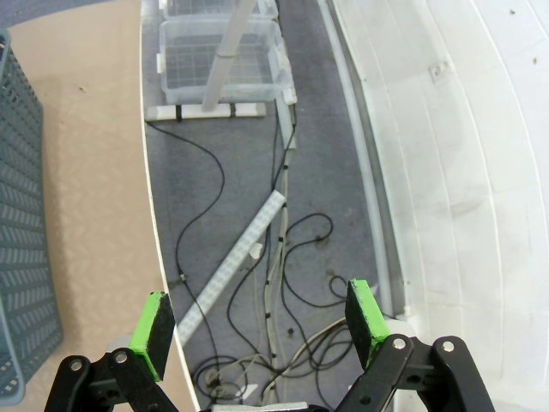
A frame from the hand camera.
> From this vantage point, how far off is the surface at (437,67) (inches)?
I'd estimate 38.3 in.
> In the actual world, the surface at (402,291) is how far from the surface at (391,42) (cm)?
The distance is about 112.3 cm.
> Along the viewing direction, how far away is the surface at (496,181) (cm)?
Estimated at 83.7 cm.
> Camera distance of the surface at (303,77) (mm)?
Depth: 1414 mm.
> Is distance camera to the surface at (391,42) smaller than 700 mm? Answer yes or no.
No.
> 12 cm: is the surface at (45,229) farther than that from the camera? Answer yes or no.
Yes.
